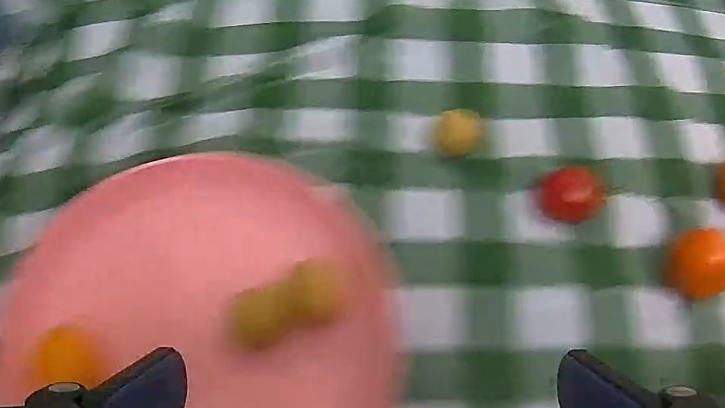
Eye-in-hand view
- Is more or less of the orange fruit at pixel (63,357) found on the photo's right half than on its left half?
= less
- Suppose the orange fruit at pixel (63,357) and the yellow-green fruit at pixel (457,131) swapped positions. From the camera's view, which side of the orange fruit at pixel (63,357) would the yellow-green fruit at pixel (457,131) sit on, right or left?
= left
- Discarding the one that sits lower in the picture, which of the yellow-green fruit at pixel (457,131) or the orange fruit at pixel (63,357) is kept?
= the yellow-green fruit
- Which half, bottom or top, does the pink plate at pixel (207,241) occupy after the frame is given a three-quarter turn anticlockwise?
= top
